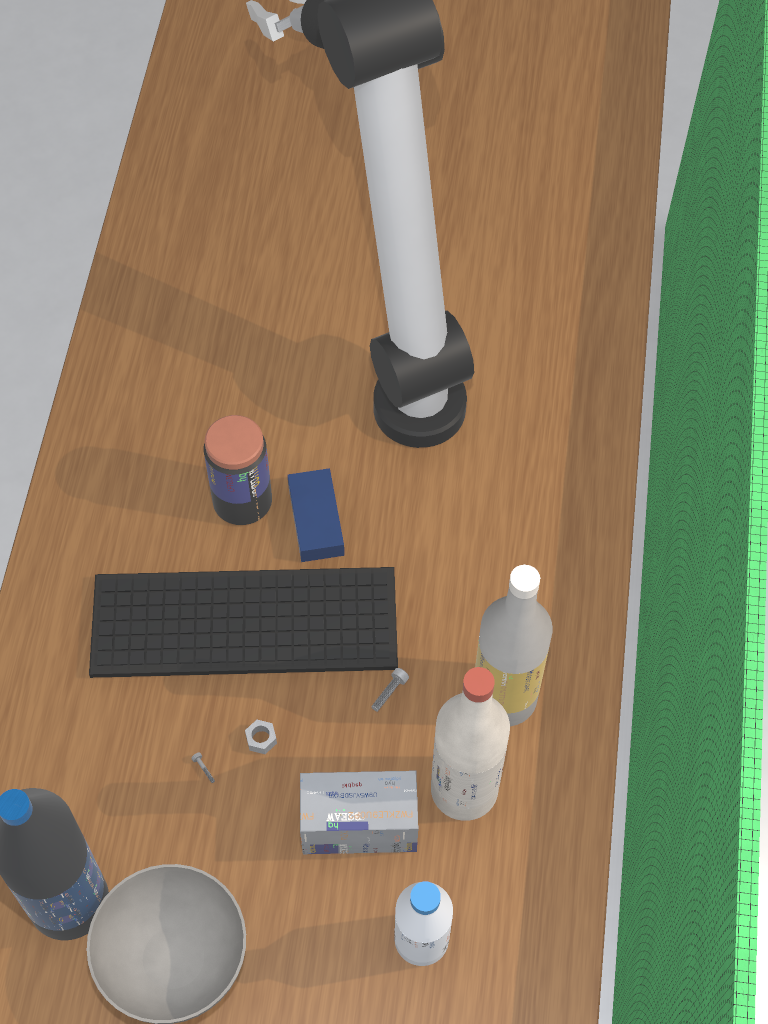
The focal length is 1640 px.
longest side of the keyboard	0.36 m.
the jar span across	0.07 m.
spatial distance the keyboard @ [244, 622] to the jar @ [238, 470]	0.18 m.
